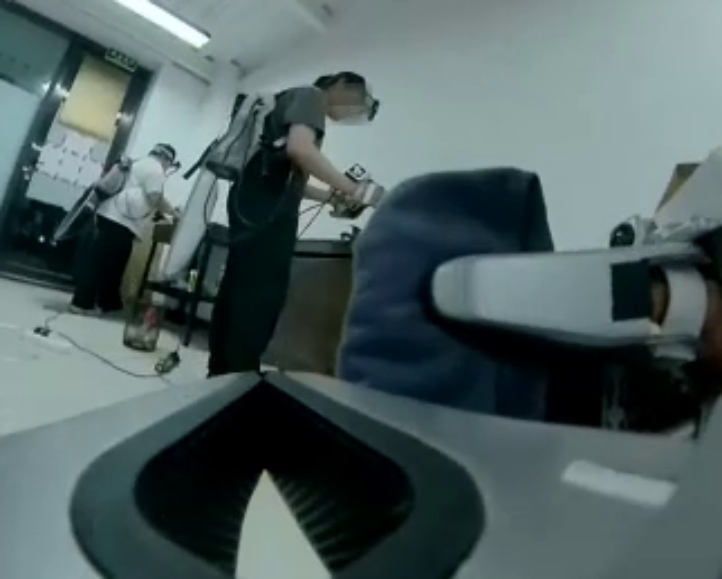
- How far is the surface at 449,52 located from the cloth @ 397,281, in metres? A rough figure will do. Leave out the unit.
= 2.24
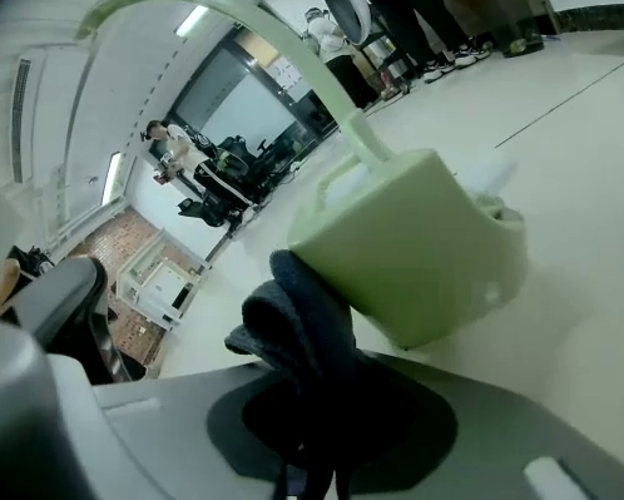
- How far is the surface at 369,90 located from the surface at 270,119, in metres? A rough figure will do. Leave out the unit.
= 1.77
